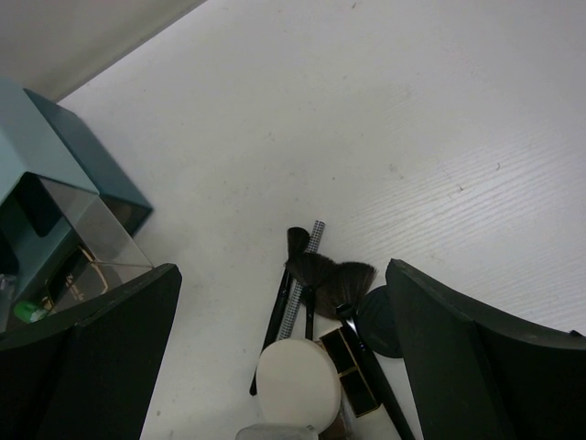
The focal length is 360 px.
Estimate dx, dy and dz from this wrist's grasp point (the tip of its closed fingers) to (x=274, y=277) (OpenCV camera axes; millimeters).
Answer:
(-17, 38, 235)

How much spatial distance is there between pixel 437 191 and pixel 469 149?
49mm

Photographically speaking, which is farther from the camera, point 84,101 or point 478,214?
point 84,101

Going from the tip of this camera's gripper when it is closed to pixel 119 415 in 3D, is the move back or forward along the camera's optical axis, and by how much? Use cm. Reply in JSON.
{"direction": "back", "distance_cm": 5.0}

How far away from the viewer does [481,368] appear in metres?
0.073

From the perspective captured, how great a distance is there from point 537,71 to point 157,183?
1.417 feet

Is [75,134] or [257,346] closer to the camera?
[257,346]

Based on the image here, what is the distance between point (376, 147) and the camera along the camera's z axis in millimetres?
371

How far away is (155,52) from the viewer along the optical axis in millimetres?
512

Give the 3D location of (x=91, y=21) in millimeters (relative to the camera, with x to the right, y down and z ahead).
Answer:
(-288, -284, 506)

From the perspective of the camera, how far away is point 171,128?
0.474 meters

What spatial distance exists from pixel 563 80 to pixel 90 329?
0.405m

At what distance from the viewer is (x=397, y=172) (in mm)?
359

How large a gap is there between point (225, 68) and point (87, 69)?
0.263 meters

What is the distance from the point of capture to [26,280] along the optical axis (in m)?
0.394

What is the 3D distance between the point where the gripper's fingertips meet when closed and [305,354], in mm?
207

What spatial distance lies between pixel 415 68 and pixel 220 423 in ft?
1.381

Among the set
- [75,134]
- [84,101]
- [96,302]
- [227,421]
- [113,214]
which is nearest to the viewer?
[96,302]

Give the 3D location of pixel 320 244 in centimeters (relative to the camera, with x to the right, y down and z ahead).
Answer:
(2.6, 2.2, 37.3)

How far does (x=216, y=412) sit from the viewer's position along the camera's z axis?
37.9 centimetres

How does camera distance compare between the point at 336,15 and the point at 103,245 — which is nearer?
the point at 103,245

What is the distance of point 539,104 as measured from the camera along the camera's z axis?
325 mm

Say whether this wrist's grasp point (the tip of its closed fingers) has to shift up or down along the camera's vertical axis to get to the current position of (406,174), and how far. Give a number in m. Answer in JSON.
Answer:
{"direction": "up", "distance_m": 0.066}

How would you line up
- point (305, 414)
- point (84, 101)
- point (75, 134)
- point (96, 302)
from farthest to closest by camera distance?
point (84, 101) → point (75, 134) → point (305, 414) → point (96, 302)

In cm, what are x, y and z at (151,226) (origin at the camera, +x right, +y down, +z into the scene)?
(-18.1, 0.5, 45.5)

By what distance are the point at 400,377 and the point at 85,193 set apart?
0.349 m

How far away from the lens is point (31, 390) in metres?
0.067
